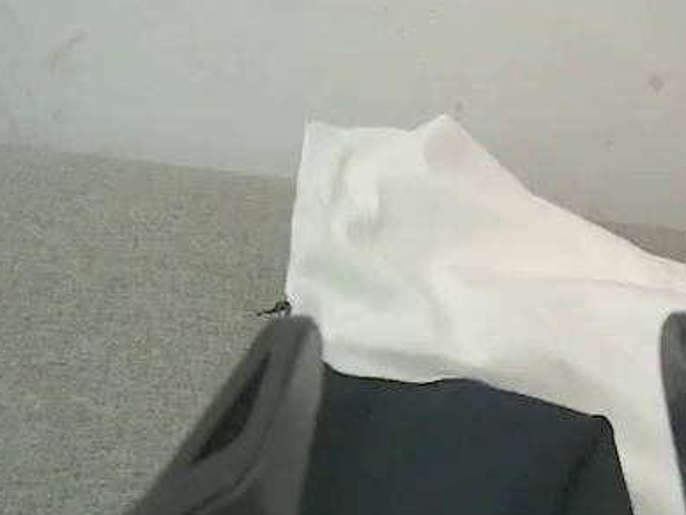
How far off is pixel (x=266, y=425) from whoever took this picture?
9.0 cm

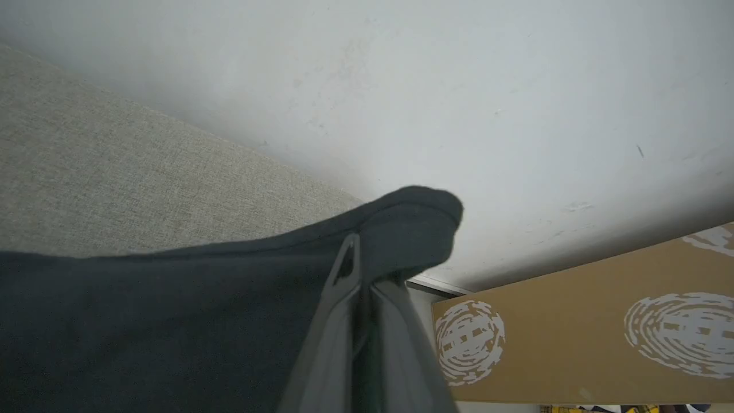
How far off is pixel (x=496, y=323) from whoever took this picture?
64.1 cm

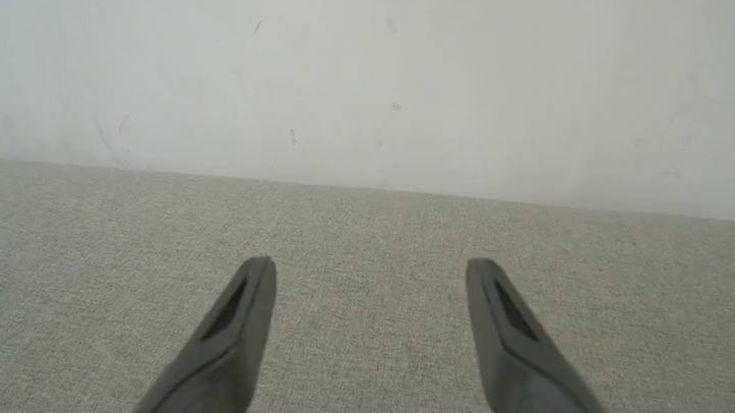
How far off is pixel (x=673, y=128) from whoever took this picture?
50.7 cm

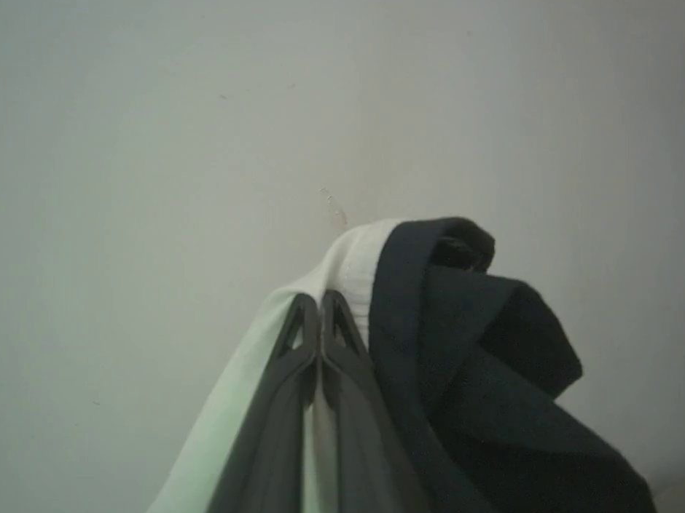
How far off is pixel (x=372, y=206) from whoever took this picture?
45.3 cm

